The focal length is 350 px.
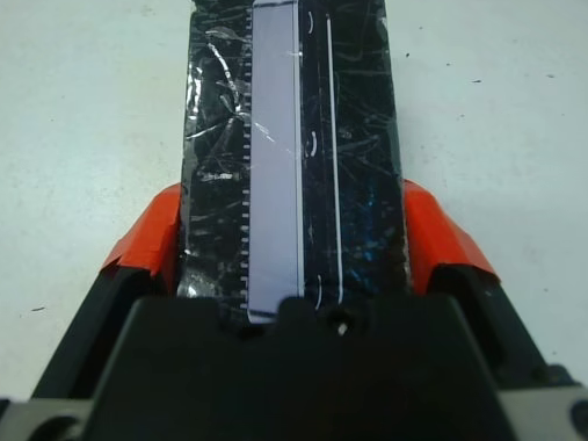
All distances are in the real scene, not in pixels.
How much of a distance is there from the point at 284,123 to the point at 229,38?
3.2 cm

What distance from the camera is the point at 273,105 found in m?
0.10

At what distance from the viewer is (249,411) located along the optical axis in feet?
0.15

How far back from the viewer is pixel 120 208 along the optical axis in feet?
0.42

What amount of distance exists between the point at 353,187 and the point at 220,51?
0.06 metres

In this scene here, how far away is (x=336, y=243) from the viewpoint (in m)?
0.09

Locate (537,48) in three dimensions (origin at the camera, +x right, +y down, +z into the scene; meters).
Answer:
(0.124, -0.088, 0.176)

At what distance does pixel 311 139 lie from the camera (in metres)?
0.10

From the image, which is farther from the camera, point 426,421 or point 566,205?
point 566,205

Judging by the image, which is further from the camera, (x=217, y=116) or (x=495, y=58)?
(x=495, y=58)

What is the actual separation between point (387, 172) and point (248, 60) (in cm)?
5.3

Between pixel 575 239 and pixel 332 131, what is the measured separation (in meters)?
0.11

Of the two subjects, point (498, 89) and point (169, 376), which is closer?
point (169, 376)

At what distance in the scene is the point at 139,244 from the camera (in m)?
0.09

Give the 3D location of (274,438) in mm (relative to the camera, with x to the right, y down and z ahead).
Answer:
(-2, 27, 43)

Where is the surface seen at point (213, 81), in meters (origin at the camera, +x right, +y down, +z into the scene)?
(-0.024, -0.041, 0.103)

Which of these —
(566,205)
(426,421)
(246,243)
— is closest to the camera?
(426,421)

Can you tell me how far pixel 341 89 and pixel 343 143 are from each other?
0.056 feet

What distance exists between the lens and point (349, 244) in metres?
0.09

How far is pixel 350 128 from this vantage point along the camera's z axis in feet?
0.33

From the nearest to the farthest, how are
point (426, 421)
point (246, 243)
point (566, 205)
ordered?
point (426, 421)
point (246, 243)
point (566, 205)

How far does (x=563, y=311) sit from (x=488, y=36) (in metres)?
0.14

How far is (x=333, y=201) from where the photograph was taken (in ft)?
0.32
